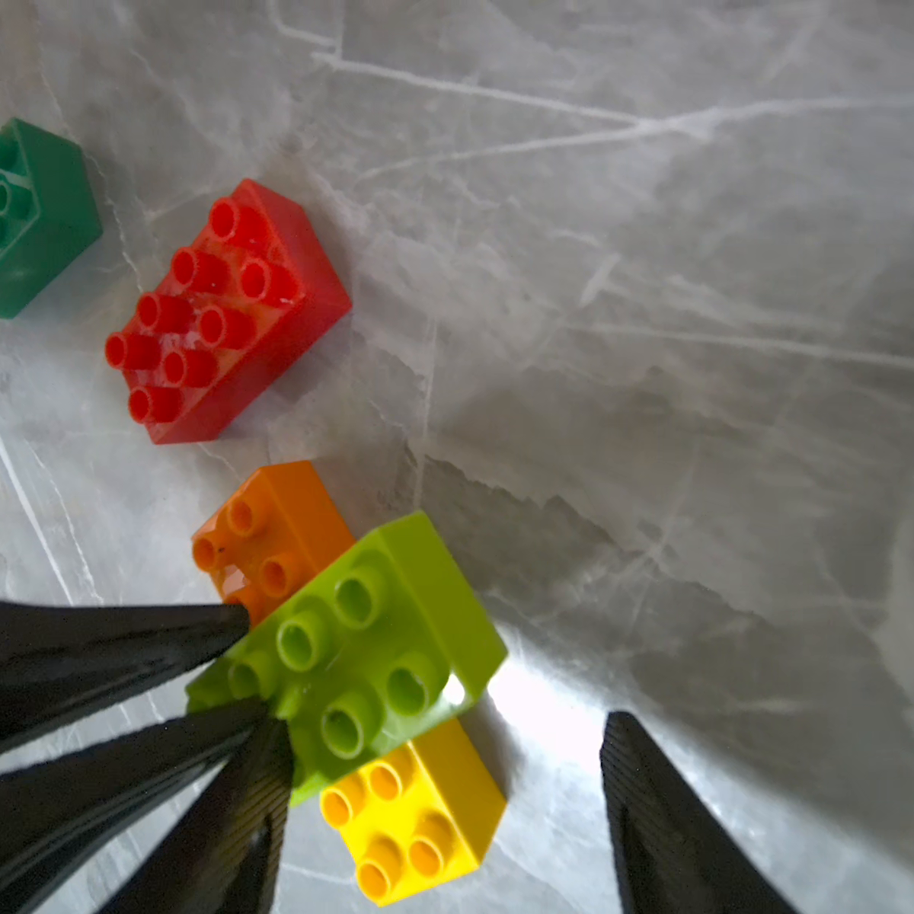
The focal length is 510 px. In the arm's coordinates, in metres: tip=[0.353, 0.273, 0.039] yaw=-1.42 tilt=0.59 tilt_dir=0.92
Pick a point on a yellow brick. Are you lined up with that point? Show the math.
Yellow brick: at (419, 832)
Spot straight below the gripper: (492, 673)
Gap right in the picture ~ -0.009 m
Gap up in the picture ~ -0.026 m
Picture right, in the arm's axes = (cos(yaw), sin(yaw)) = (cos(-1.42), sin(-1.42)) = (0.150, -0.989)
Picture up, in the arm's axes = (-sin(yaw), cos(yaw)) = (0.989, 0.150)
Move = gap right * picture right + gap up * picture up = -0.009 * (0.150, -0.989) + (-0.026) * (0.989, 0.150) = (-0.027, 0.005) m
Target = tip + move = (0.353, 0.273) + (-0.027, 0.005) = (0.326, 0.278) m
Distance to move = sqrt((-0.027)**2 + 0.005**2) = 0.027 m
Lined up (within 0.02 m)? 0.027 >= 0.02, so no
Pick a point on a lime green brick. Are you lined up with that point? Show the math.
Lime green brick: at (378, 634)
Spot straight below the gripper: (492, 673)
Gap right in the picture ~ -0.008 m
Gap up in the picture ~ 0.021 m
Picture right, in the arm's axes = (cos(yaw), sin(yaw)) = (cos(-1.42), sin(-1.42)) = (0.150, -0.989)
Picture up, in the arm's axes = (-sin(yaw), cos(yaw)) = (0.989, 0.150)
Move = gap right * picture right + gap up * picture up = -0.008 * (0.150, -0.989) + 0.021 * (0.989, 0.150) = (0.020, 0.011) m
Target = tip + move = (0.353, 0.273) + (0.020, 0.011) = (0.373, 0.284) m
Distance to move = sqrt(0.020**2 + 0.011**2) = 0.023 m
Lined up (within 0.02 m)? 0.023 >= 0.02, so no
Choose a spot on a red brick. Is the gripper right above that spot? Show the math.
Red brick: at (228, 309)
Spot straight below the gripper: (492, 673)
Gap right in the picture ~ -0.061 m
Gap up in the picture ~ 0.081 m
Picture right, in the arm's axes = (cos(yaw), sin(yaw)) = (cos(-1.42), sin(-1.42)) = (0.150, -0.989)
Picture up, in the arm's axes = (-sin(yaw), cos(yaw)) = (0.989, 0.150)
Move = gap right * picture right + gap up * picture up = -0.061 * (0.150, -0.989) + 0.081 * (0.989, 0.150) = (0.071, 0.072) m
Target = tip + move = (0.353, 0.273) + (0.071, 0.072) = (0.424, 0.345) m
Distance to move = sqrt(0.071**2 + 0.072**2) = 0.101 m
Lined up (within 0.02 m)? 0.101 >= 0.02, so no
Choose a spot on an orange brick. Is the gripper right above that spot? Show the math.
Orange brick: at (276, 515)
Spot straight below the gripper: (492, 673)
Gap right in the picture ~ -0.048 m
Gap up in the picture ~ 0.036 m
Picture right, in the arm's axes = (cos(yaw), sin(yaw)) = (cos(-1.42), sin(-1.42)) = (0.150, -0.989)
Picture up, in the arm's axes = (-sin(yaw), cos(yaw)) = (0.989, 0.150)
Move = gap right * picture right + gap up * picture up = -0.048 * (0.150, -0.989) + 0.036 * (0.989, 0.150) = (0.028, 0.053) m
Target = tip + move = (0.353, 0.273) + (0.028, 0.053) = (0.381, 0.326) m
Distance to move = sqrt(0.028**2 + 0.053**2) = 0.060 m
Lined up (within 0.02 m)? 0.060 >= 0.02, so no
